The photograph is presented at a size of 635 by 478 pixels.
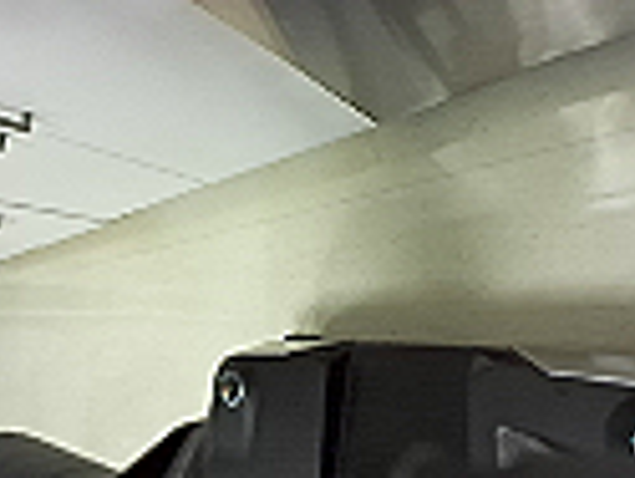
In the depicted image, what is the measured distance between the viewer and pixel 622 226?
69.4 centimetres

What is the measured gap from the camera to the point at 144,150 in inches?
35.42

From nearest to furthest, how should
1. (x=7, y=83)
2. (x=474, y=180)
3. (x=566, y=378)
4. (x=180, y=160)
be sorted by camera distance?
(x=566, y=378), (x=7, y=83), (x=474, y=180), (x=180, y=160)

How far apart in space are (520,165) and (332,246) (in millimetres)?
391

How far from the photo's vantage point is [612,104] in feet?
2.370

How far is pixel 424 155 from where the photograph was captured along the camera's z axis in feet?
2.910

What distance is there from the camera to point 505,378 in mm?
497

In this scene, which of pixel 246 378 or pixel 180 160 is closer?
pixel 246 378

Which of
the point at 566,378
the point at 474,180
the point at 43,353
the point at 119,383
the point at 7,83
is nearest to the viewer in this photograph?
the point at 566,378

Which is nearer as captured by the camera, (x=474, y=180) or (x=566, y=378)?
(x=566, y=378)

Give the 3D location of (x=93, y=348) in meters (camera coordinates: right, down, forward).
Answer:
(-0.759, 0.372, 1.526)

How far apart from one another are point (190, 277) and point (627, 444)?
1.062 m

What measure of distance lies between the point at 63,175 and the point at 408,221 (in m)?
0.767

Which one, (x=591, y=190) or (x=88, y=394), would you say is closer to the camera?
(x=591, y=190)

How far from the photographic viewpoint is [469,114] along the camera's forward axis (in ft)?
2.778

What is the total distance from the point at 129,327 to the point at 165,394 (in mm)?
275

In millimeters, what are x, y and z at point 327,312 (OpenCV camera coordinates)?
(21, 155, 962)

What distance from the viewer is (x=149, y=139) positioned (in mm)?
858

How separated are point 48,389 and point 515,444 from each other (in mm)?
1856

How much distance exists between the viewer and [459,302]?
807mm

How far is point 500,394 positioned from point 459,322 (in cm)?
31.0

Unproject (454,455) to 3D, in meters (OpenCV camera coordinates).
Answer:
(0.160, 0.253, 0.543)

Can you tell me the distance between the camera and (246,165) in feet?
3.293
